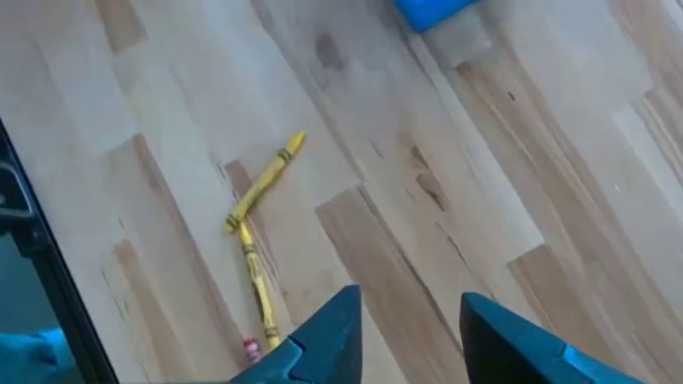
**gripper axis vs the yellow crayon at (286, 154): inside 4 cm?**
no

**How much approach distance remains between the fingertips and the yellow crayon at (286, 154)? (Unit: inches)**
8.5 in

